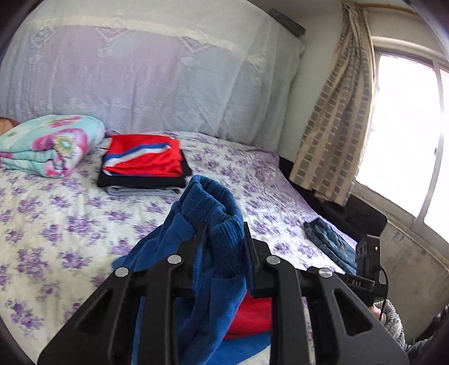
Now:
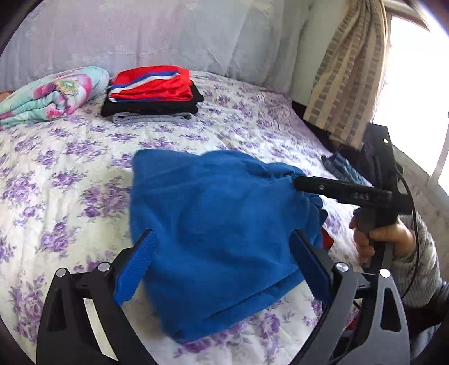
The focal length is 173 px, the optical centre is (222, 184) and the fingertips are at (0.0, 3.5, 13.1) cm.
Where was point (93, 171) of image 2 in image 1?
[96, 258]
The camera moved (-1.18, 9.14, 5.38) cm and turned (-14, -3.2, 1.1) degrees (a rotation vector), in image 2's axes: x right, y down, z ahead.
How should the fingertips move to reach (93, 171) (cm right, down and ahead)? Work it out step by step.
Same point in image 1: (96, 258)
Lens distortion: too large to triangulate
Depth ~ 20.1 cm
Right of the camera ~ -19.0 cm
Down from the camera ~ -1.8 cm
From the fingertips = (right, down, depth) - fingertips = (-19.0, -1.8, 20.1) - (0.0, 3.5, 13.1) = (-19.0, -5.3, 7.0) cm
Between the fingers? no
